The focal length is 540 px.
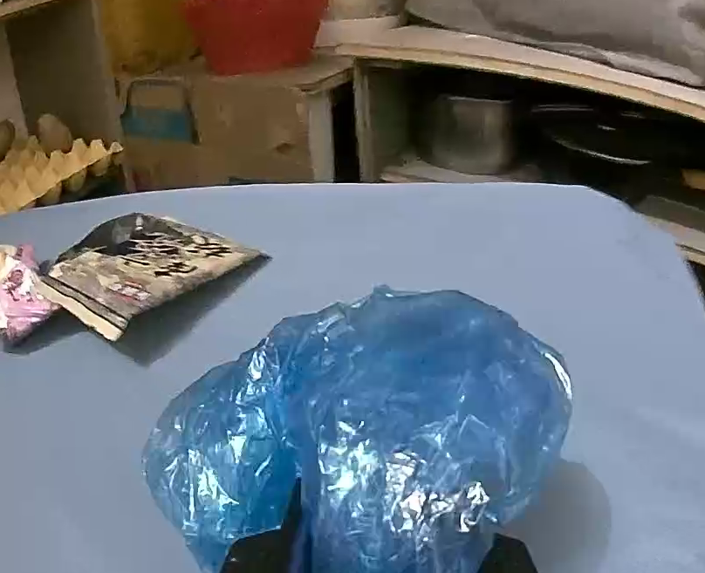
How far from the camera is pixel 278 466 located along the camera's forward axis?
123mm

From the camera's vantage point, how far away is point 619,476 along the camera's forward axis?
0.190 m

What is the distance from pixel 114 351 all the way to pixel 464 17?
29.11 inches

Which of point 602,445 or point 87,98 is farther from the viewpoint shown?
point 87,98

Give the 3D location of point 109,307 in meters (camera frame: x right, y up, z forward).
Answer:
(-0.124, -0.008, 0.256)

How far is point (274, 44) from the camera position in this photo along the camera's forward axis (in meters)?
0.687

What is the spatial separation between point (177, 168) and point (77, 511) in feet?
2.101

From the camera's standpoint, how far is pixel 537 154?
29.30 inches

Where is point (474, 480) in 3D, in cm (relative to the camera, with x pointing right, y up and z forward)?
(2.2, -3.5, 9.1)

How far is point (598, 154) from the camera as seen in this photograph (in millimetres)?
650

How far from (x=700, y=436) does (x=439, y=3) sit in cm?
78.5

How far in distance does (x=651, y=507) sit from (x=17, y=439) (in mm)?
290

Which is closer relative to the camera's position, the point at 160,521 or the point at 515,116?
the point at 160,521

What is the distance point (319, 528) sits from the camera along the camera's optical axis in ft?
0.304

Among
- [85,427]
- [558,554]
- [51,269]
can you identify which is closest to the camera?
[558,554]

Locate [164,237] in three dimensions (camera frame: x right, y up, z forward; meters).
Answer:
(-0.117, 0.033, 0.323)

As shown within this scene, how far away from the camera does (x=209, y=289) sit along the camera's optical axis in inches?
12.32

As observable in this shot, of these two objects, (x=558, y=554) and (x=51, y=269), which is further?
(x=51, y=269)

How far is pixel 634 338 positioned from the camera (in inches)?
10.12

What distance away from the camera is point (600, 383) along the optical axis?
23.4 cm

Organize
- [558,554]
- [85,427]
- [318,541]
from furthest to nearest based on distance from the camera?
[85,427], [558,554], [318,541]

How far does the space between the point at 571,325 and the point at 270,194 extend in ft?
0.808
